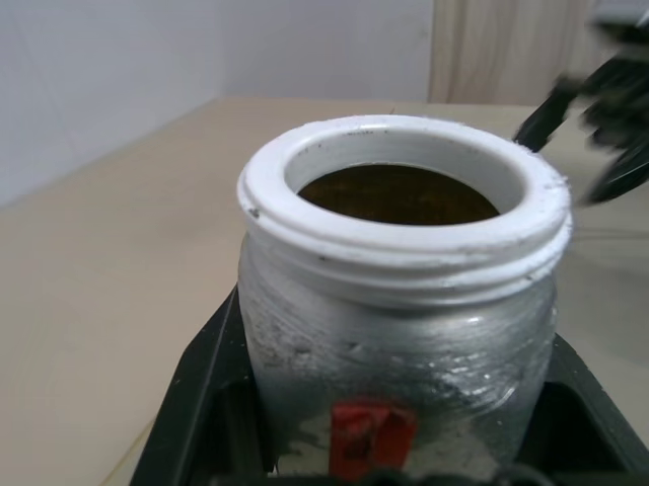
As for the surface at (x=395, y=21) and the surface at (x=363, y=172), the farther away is the surface at (x=395, y=21).
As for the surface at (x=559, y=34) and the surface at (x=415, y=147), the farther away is the surface at (x=559, y=34).
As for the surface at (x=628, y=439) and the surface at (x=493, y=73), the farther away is the surface at (x=493, y=73).
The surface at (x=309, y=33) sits 86.1 centimeters from the camera.
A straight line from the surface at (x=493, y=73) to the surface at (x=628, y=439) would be 100.8 centimeters long.
